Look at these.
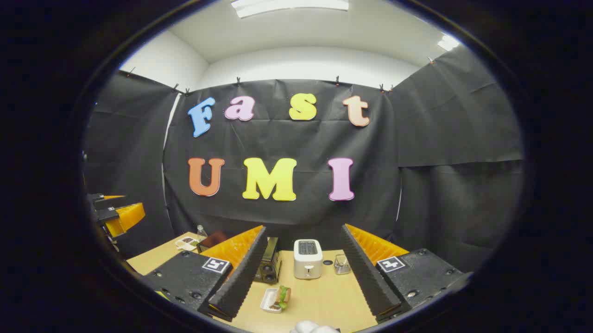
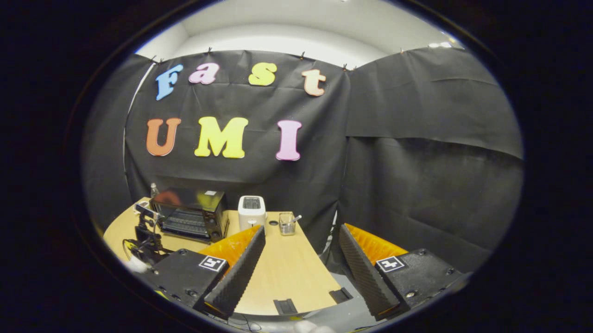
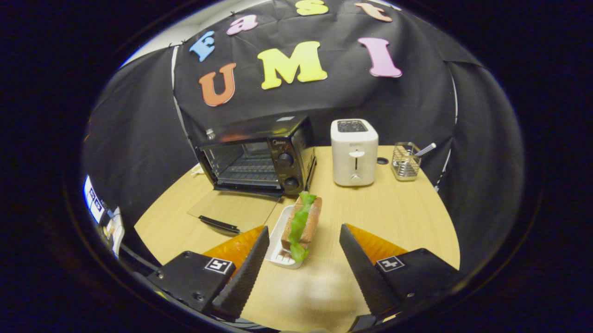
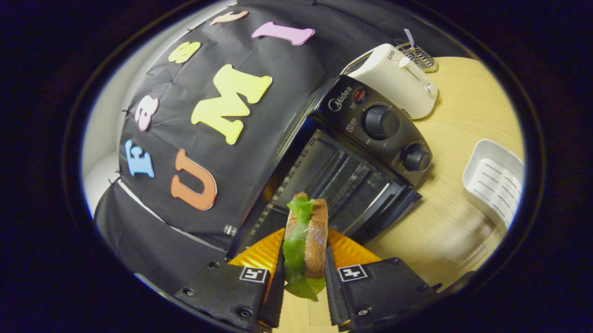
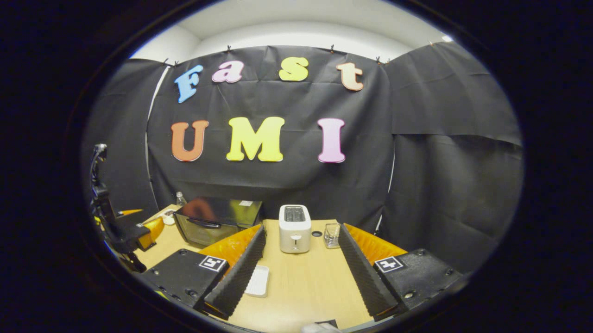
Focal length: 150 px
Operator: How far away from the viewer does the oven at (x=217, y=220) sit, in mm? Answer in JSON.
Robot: {"value_mm": 417}
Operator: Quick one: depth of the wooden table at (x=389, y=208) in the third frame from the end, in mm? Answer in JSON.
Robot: {"value_mm": 320}
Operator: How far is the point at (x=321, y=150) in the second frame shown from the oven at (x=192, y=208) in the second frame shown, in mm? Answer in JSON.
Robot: {"value_mm": 898}
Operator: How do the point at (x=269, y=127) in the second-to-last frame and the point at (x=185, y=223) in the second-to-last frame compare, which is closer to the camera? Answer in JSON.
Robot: {"value": "point at (x=269, y=127) in the second-to-last frame"}
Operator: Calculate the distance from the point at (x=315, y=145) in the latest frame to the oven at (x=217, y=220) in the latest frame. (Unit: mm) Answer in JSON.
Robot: {"value_mm": 668}
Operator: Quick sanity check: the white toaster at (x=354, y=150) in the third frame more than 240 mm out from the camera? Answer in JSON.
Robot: {"value": true}
